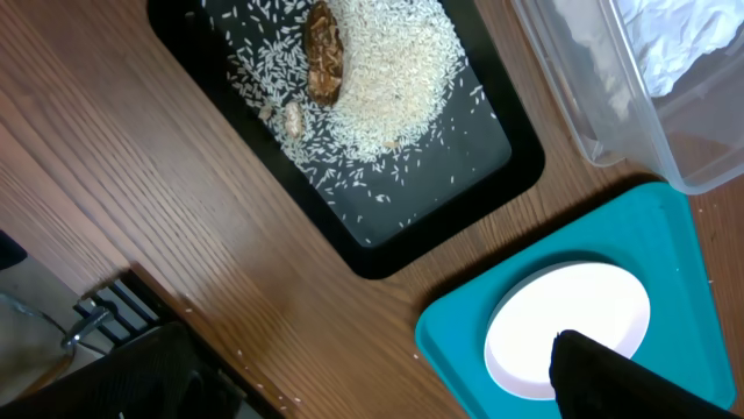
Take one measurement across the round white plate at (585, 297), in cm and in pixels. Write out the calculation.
True size: about 18.4 cm
Edges: (487, 366), (639, 284)
Size in the image = sqrt((639 - 487)^2 + (366 - 284)^2) = 173 px
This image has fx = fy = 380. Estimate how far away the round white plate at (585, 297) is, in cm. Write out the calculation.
Distance = focal length * true size / size in the image = 380 * 18.4 / 173 = 40.4 cm
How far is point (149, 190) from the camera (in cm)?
31.4
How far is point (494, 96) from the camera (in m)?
0.309
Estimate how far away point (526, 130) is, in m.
0.308
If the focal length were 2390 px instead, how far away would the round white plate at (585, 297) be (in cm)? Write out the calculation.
Distance = focal length * true size / size in the image = 2390 * 18.4 / 173 = 254.2 cm
